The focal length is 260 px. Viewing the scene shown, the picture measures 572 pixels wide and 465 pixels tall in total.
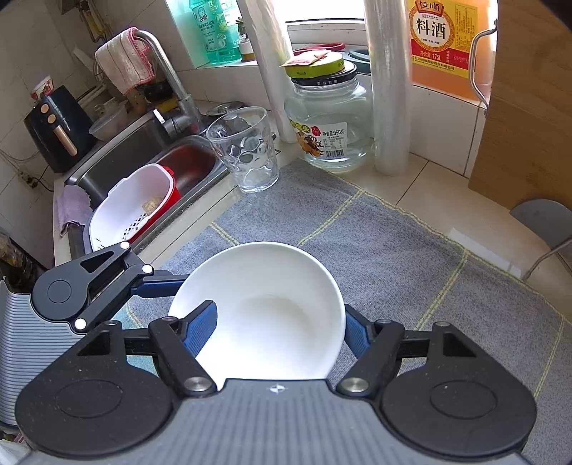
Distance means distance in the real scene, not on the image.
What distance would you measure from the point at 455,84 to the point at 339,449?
346 mm

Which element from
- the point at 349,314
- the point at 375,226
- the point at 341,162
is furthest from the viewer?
the point at 341,162

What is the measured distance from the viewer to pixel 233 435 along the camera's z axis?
0.040m

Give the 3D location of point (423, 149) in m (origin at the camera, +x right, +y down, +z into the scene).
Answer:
(0.206, -0.134, 0.317)

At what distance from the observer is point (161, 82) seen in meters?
0.685

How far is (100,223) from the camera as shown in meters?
0.472

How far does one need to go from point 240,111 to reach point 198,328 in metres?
0.308

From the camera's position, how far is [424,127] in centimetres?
28.9

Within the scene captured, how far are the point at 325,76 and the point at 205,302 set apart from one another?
268 mm

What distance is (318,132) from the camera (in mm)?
298

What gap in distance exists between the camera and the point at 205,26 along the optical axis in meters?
0.455

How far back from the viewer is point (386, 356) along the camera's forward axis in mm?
67

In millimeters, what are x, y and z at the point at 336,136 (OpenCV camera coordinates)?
(71, -130, 296)

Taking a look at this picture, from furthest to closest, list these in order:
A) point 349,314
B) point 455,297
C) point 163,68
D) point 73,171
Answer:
point 73,171, point 163,68, point 455,297, point 349,314

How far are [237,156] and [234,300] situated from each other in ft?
0.684

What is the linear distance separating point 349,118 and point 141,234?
1.139 ft

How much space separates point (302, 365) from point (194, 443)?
0.098 metres

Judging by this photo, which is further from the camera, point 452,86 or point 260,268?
point 452,86

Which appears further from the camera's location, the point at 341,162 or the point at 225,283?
the point at 341,162

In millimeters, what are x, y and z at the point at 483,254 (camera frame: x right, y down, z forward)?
(222, 10, 222)

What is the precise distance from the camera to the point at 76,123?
69.7cm

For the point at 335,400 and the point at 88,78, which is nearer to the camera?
the point at 335,400

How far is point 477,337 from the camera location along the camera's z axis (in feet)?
0.594
